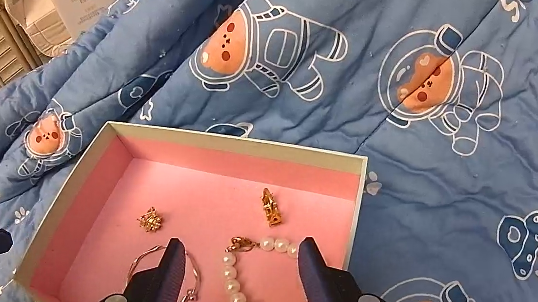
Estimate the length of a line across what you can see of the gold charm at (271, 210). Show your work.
Physical size ~ 2.6 cm
Edges: (264, 188), (276, 224)
Size in pixels = sqrt((276 - 264)**2 + (224 - 188)**2) = 38 px
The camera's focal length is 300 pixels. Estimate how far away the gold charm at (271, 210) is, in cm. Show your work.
Depth = focal length * physical size / size in pixels = 300 * 2.6 / 38 = 20.5 cm
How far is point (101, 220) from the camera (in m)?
0.231
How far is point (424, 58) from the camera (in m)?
0.161
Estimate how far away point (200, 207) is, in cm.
22.0
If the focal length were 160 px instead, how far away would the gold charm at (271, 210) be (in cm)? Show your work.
Depth = focal length * physical size / size in pixels = 160 * 2.6 / 38 = 10.9 cm
